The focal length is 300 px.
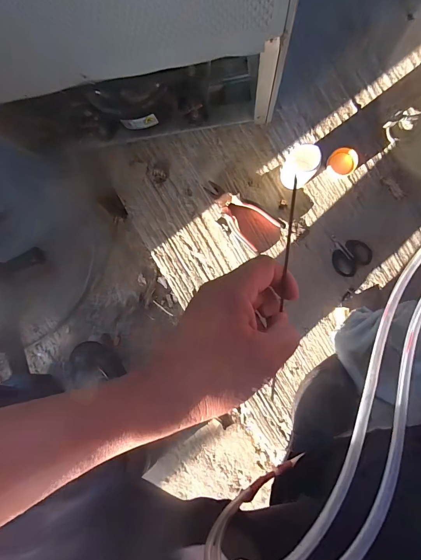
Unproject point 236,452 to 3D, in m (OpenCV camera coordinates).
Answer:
(0.055, 0.370, 0.636)

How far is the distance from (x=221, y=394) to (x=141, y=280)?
0.456 m

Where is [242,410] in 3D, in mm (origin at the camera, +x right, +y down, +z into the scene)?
(65, 266, 604)

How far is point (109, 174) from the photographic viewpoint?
1.901 feet

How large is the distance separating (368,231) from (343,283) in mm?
107

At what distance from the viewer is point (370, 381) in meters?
0.268

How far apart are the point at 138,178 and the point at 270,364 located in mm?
485

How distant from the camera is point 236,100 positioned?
0.548m

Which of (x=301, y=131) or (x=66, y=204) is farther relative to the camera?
(x=66, y=204)

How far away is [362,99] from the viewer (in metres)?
0.523

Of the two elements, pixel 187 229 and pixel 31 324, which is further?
pixel 31 324

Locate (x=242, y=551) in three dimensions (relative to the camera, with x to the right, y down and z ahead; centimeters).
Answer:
(4.3, 37.0, 40.5)

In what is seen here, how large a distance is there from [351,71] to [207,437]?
0.755m

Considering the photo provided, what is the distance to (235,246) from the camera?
56.6cm

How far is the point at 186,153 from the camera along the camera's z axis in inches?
21.99

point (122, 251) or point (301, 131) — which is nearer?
point (301, 131)

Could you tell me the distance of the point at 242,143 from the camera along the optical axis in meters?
0.548

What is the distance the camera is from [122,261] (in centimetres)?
62.1

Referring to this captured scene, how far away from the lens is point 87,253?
24.28 inches

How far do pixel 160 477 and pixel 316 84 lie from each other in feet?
2.758

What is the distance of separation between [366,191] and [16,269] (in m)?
0.696
